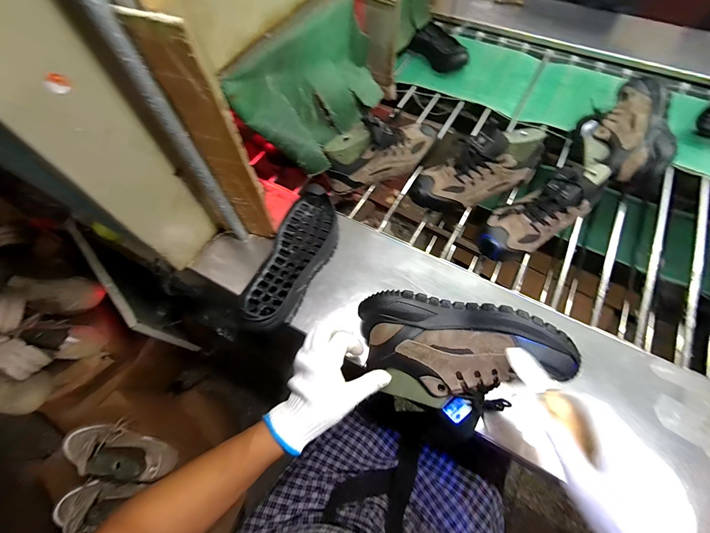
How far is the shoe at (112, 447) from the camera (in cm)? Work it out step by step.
Edge pixels: (62, 443), (178, 459)
Real size across the line of sight ≈ 25.6 cm
Size in pixels = sqrt((178 - 62)^2 + (459 - 443)^2) = 117 px
Focal length ≈ 310 px
Depth = focal length * real size / size in pixels = 310 * 25.6 / 117 = 67.8 cm
